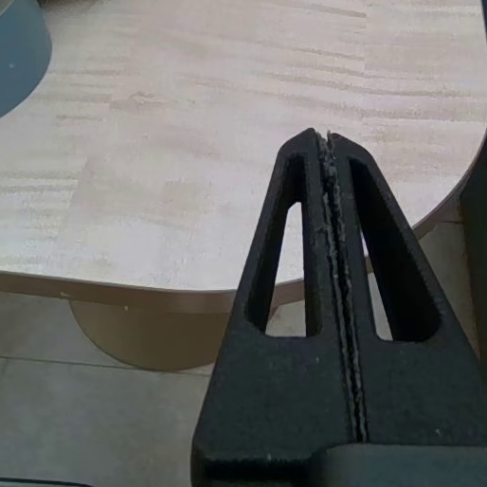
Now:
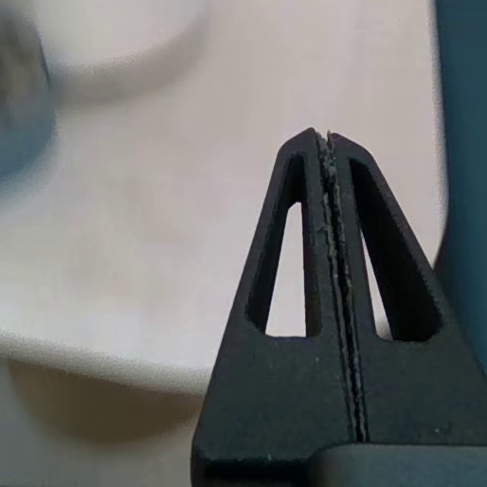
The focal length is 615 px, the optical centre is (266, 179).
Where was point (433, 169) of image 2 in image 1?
[473, 47]
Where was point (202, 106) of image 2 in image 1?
[208, 8]
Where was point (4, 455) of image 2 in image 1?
[75, 385]
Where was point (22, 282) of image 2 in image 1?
[32, 217]
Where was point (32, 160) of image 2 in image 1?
[29, 86]
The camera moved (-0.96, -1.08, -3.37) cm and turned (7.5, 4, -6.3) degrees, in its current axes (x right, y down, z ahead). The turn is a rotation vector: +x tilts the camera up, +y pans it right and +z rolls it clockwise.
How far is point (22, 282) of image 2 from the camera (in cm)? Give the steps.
Match in image 1: (32, 217)
Lens distortion: small
Corrected for the turn = (32, 217) rotated by (-7.5, -4, 6.3) degrees = (-30, 271)
Disparity in x = -30 - 22 = -52 px
Pixels from centre = -30 - 266 = -296 px
Depth = (focal length · move right - pixels from centre · move ahead) / disparity = (615 · (-0.96) - (-296) · (-3.37)) / (-52) = (-590.4 - 997.52) / (-52) = -1587.92 / (-52) = 30.5 cm
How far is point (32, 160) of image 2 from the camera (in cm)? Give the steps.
Match in image 1: (29, 86)
Lens distortion: small
Corrected for the turn = (29, 86) rotated by (-7.5, -4, 6.3) degrees = (-10, 137)
Disparity in x = -10 - 32 = -42 px
Pixels from centre = -10 - 266 = -276 px
Depth = (focal length · move right - pixels from centre · move ahead) / disparity = (615 · (-0.96) - (-276) · (-3.37)) / (-42) = (-590.4 - 930.12) / (-42) = -1520.52 / (-42) = 36.2 cm
